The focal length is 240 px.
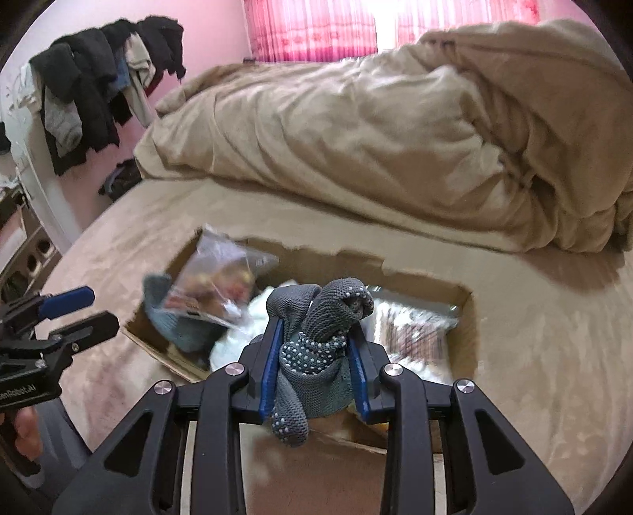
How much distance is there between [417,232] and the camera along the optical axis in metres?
0.304

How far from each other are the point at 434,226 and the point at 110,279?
486mm

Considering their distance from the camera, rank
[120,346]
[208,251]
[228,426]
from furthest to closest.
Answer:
[120,346], [208,251], [228,426]

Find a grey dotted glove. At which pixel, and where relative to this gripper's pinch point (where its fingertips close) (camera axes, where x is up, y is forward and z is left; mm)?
[321,333], offset (6, -32, -2)

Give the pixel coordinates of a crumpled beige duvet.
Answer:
[396,130]

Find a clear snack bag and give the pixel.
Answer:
(218, 285)

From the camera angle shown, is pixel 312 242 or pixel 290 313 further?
pixel 312 242

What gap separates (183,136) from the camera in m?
0.426

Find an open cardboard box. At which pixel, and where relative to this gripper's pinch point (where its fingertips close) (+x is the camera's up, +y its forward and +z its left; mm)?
(469, 317), offset (-5, 18, -113)

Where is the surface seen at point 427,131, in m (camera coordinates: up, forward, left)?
(0.147, 0.230, -0.133)

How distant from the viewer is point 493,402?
0.145 m

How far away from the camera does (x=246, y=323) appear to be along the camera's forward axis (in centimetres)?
16.7

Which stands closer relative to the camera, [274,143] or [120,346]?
[120,346]

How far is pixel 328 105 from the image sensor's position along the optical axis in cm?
29.6

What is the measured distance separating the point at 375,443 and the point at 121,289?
14.08 inches

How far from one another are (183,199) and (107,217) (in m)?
0.246

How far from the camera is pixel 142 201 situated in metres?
0.454

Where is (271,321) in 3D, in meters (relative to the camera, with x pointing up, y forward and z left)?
(-0.029, 0.112, 0.019)

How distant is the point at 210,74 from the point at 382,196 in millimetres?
608

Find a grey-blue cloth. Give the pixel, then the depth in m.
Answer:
[174, 325], 0.170 m

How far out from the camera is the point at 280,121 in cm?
32.9

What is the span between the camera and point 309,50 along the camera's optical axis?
6.057 ft
